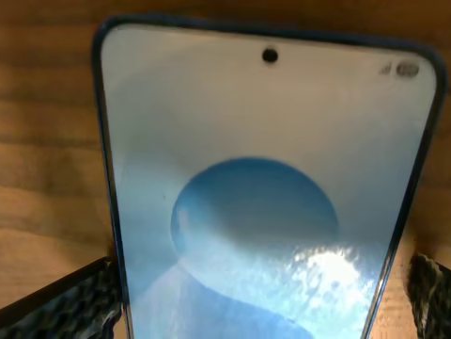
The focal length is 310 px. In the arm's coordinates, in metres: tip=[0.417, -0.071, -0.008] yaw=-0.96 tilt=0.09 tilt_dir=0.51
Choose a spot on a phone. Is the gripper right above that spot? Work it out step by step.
Phone: at (268, 188)
Spot straight below the gripper: (267, 278)
Offset right in the image: about 0.000 m
Offset up in the image: about 0.035 m
Image right, in the arm's axes = (cos(yaw), sin(yaw)) = (cos(-0.96), sin(-0.96)) = (0.574, -0.819)
Image up, in the arm's axes = (-sin(yaw), cos(yaw)) = (0.819, 0.574)
Move = offset right * image right + offset up * image up = 0.000 * (0.574, -0.819) + 0.035 * (0.819, 0.574) = (0.029, 0.020) m
New position = tip + move = (0.417, -0.071) + (0.029, 0.020) = (0.446, -0.051) m
Length of the move = sqrt(0.029^2 + 0.020^2) = 0.035 m
Lined up (within 0.02 m)? 0.035 >= 0.02, so no
